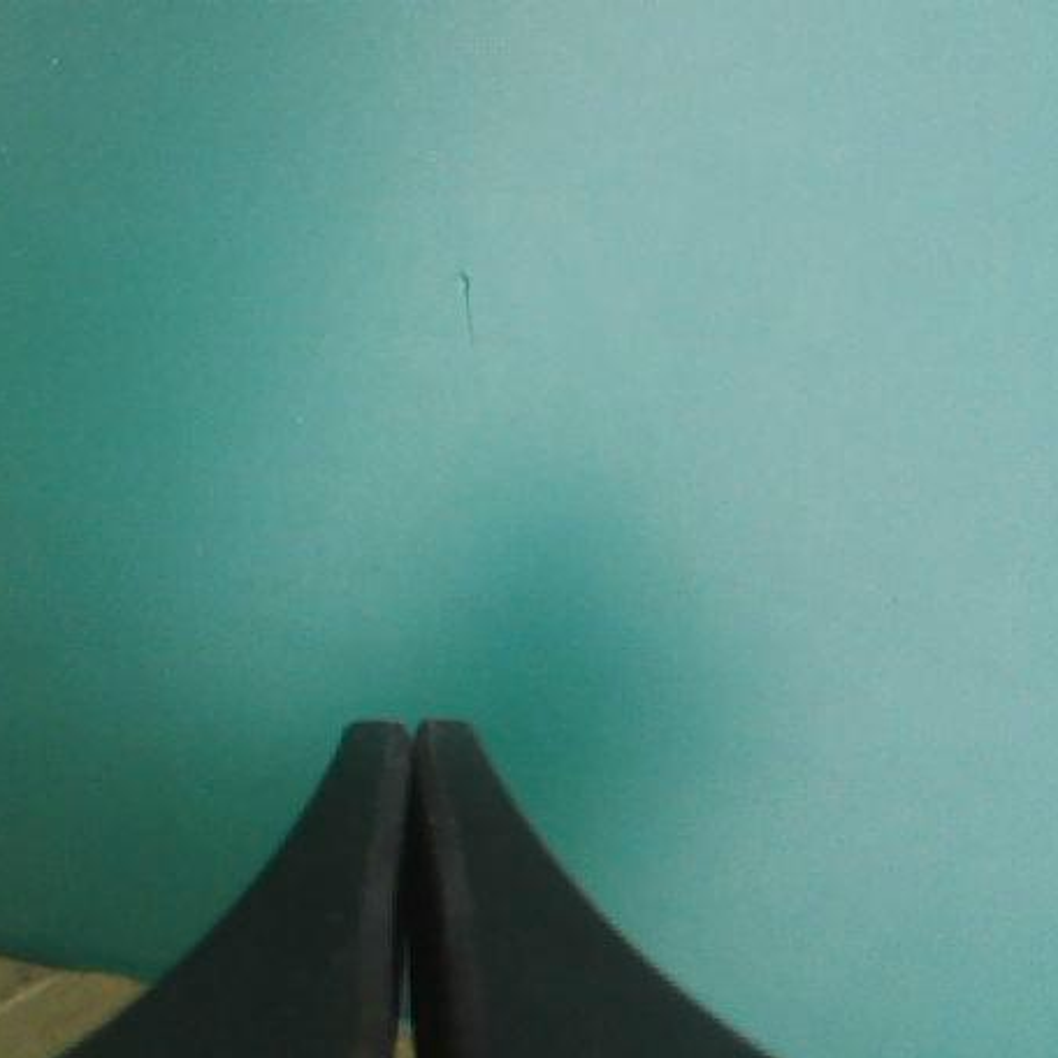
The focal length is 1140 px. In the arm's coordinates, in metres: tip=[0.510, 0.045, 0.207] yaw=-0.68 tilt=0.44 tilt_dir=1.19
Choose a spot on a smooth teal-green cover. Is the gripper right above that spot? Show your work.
Smooth teal-green cover: at (98, 462)
Going straight down, the gripper lands at: (480, 687)
Error right in the image ≈ -0.087 m
Error up in the image ≈ 0.048 m
Image right, in the arm's axes = (cos(yaw), sin(yaw)) = (cos(-0.68), sin(-0.68)) = (0.778, -0.629)
Image up, in the arm's axes = (-sin(yaw), cos(yaw)) = (0.629, 0.778)
Move = error right × image right + error up × image up = -0.087 × (0.778, -0.629) + 0.048 × (0.629, 0.778) = (-0.037, 0.092) m
Target = tip + move = (0.510, 0.045) + (-0.037, 0.092) = (0.473, 0.137) m
Length of the move = √((-0.037)² + 0.092²) = 0.099 m
Lined up (within 0.02 m)? 0.099 ≥ 0.02, so no
